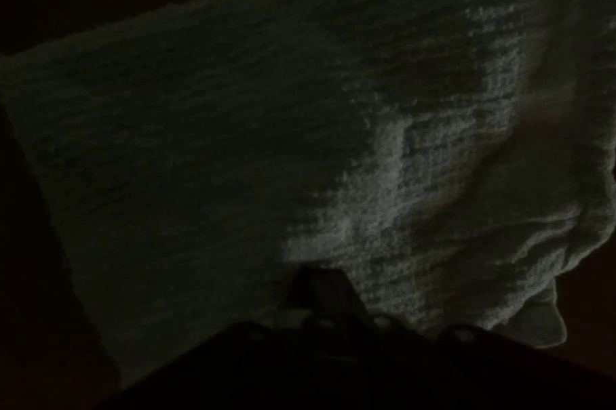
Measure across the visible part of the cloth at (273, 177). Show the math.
Actual size ≈ 20.0 cm
Endpoints: (46, 198), (615, 146)
Apparent size = sqrt((615 - 46)^2 + (198 - 146)^2) = 571 px
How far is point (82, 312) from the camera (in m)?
0.20
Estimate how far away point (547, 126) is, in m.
0.18
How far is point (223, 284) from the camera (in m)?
0.17
